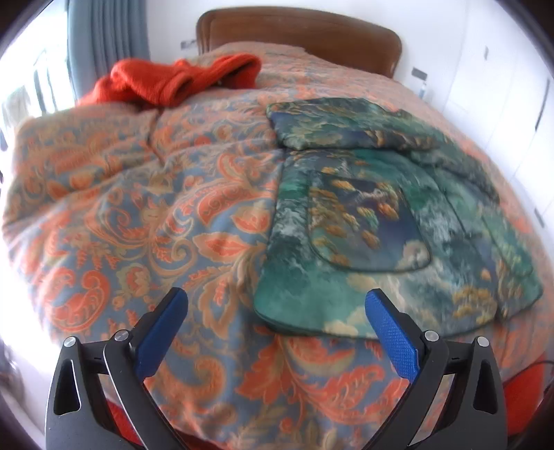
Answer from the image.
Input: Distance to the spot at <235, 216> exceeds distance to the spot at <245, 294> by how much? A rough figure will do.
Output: 5 cm.
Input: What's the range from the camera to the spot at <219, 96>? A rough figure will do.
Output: 51 cm.
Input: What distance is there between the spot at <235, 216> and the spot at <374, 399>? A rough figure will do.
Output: 24 cm.
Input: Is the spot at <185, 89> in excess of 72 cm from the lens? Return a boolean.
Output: False
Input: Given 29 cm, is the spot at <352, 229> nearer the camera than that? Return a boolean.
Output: True
